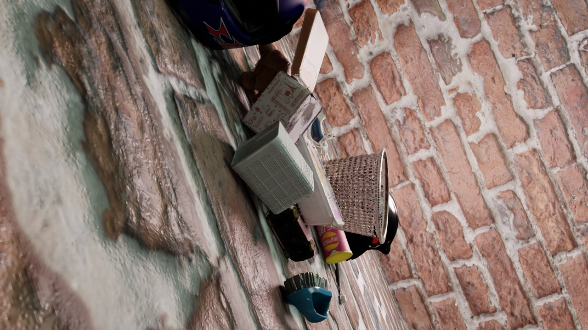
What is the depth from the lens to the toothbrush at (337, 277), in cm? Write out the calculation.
Edges: (337, 263), (343, 304)
Actual span across the view ≈ 11.1 cm
Span in pixels = √((343 − 337)² + (304 − 263)²) = 41 px
Focal length ≈ 420 px
Depth = focal length × actual span / span in pixels = 420 × 11.1 / 41 = 113.7 cm
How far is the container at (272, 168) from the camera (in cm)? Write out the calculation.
Edges: (251, 138), (295, 204)
Actual span across the view ≈ 12.7 cm
Span in pixels = √((295 − 251)² + (204 − 138)²) = 79 px
Depth = focal length × actual span / span in pixels = 420 × 12.7 / 79 = 67.5 cm
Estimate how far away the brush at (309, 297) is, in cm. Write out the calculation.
Edges: (281, 292), (332, 293)
Actual span across the view ≈ 8.2 cm
Span in pixels = √((332 − 281)² + (293 − 292)²) = 51 px
Depth = focal length × actual span / span in pixels = 420 × 8.2 / 51 = 67.5 cm
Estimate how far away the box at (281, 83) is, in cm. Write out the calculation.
Edges: (319, 11), (248, 127)
Actual span across the view ≈ 27.7 cm
Span in pixels = √((319 − 248)² + (127 − 11)²) = 136 px
Depth = focal length × actual span / span in pixels = 420 × 27.7 / 136 = 85.5 cm
